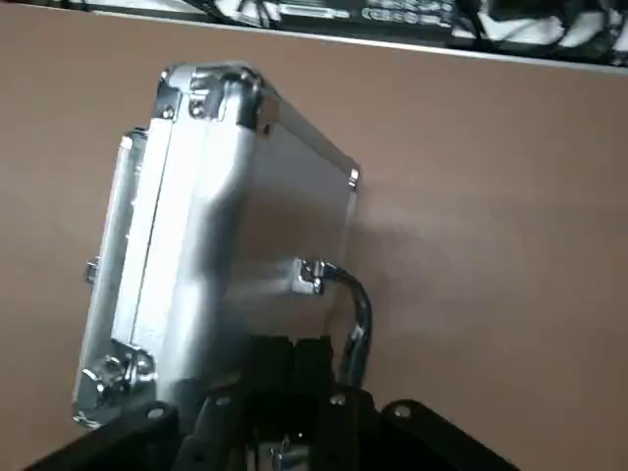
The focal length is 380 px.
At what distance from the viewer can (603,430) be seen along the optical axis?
381mm

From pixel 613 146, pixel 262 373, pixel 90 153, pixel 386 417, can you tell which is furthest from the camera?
pixel 90 153

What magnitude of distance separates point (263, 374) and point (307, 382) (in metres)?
0.014

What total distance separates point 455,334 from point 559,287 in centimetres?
11.6

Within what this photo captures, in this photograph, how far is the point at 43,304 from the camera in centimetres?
44.1

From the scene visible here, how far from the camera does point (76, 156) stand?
43.8cm

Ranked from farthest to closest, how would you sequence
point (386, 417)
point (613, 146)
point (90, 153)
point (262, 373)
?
point (90, 153) → point (613, 146) → point (262, 373) → point (386, 417)

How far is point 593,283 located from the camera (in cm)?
38.2

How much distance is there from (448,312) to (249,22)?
38.8cm

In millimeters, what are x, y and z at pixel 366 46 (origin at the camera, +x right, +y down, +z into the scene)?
(53, -208, 406)

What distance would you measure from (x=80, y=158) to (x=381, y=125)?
0.345 m

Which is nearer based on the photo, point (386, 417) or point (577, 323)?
point (386, 417)

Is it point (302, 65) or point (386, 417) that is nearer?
point (386, 417)

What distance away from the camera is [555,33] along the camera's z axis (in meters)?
0.386

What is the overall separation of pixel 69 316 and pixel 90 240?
0.092 metres

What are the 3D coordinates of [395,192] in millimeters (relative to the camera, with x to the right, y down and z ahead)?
(83, -50, 402)

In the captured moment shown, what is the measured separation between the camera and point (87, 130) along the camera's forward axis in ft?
1.432

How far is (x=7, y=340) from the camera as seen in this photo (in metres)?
0.445

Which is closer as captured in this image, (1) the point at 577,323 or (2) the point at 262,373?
(2) the point at 262,373

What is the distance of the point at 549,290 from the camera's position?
0.387m

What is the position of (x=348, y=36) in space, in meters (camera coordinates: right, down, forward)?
(0.034, -0.219, 0.407)

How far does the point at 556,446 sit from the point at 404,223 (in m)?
0.277

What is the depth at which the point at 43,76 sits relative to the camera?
17.40 inches
